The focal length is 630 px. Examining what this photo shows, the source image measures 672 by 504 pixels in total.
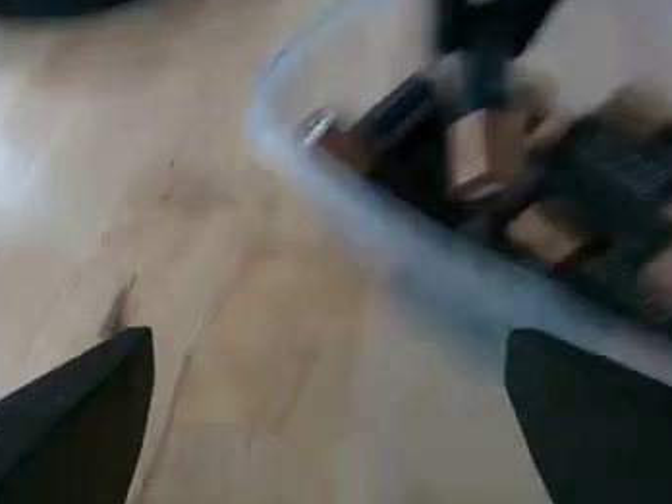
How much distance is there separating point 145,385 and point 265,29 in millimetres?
202

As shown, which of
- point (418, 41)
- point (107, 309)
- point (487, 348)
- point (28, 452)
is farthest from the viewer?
point (418, 41)

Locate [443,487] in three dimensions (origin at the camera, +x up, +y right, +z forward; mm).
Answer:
(-52, 23, 142)

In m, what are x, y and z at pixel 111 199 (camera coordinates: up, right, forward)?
(0.018, -0.079, 0.211)

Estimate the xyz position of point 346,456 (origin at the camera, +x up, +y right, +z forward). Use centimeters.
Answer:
(-4.8, 0.2, 14.8)

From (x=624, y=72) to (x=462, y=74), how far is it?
10.5cm

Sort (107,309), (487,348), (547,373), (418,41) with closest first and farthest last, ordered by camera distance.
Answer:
(547,373), (487,348), (107,309), (418,41)

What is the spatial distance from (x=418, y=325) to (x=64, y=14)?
23.5 cm

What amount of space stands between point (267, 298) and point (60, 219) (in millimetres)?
85

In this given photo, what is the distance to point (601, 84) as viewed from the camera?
216mm

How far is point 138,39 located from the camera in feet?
0.90

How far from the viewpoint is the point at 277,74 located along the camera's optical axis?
0.799 ft

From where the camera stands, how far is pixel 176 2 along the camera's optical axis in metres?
0.29

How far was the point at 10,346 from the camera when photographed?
0.18 metres

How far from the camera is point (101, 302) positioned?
185 millimetres

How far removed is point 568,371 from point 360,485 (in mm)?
69

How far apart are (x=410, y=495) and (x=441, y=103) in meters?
0.11

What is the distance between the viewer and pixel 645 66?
21.9cm

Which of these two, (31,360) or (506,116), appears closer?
(506,116)

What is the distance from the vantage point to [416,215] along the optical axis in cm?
15.3

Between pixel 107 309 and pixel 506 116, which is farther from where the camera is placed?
pixel 107 309

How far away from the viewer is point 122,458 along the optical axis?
8.9 centimetres

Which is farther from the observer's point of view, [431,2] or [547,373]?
[431,2]
